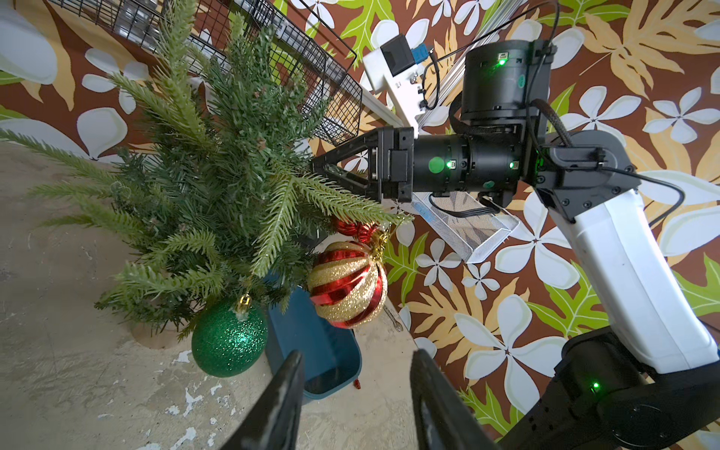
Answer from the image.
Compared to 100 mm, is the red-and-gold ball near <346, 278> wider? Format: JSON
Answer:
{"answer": false}
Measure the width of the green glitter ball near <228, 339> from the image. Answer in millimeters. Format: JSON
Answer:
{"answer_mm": 55}
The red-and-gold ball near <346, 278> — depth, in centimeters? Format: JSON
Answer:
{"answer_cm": 22.9}
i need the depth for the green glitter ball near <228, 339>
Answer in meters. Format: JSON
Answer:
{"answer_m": 0.190}
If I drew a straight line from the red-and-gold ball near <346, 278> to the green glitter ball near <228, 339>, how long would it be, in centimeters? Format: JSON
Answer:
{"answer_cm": 10.1}
